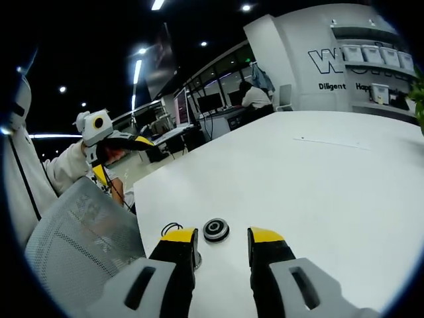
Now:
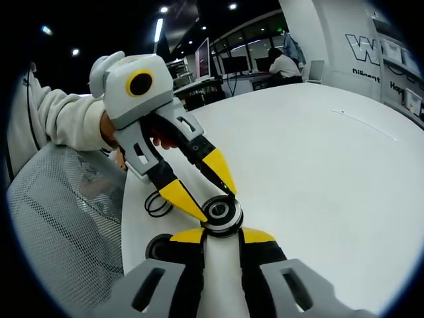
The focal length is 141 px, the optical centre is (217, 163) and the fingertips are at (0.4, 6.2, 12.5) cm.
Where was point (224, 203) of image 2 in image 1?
[217, 222]
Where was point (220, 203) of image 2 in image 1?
[214, 223]
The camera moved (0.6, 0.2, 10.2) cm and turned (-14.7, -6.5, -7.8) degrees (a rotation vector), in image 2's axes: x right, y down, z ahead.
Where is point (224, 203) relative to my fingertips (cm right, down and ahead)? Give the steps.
Match in image 1: (217, 222)
Lens distortion: too large to triangulate
Depth ~ 13.2 cm
Right of the camera ~ 0.7 cm
Down from the camera ~ 3.9 cm
Offset = (right, down, depth) - fingertips = (0.7, 3.9, 13.2) - (0.4, 6.2, 12.5) = (0.3, -2.3, 0.7) cm
Would closing now pinch that exact spot? no
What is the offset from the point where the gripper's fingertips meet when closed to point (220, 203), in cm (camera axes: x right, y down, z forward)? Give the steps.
Match in image 1: (214, 223)
Lens distortion: too large to triangulate
Depth ~ 13.3 cm
Right of the camera = (x - centre x) * depth / focal length = (220 - 217) * 13.3 / 141 = 0.3 cm
Down from the camera = (y - centre y) * depth / focal length = (203 - 163) * 13.3 / 141 = 3.8 cm
Offset = (right, down, depth) - fingertips = (0.3, 3.8, 13.3) - (0.4, 6.2, 12.5) = (-0.1, -2.4, 0.8) cm
Would closing now pinch that exact spot? no
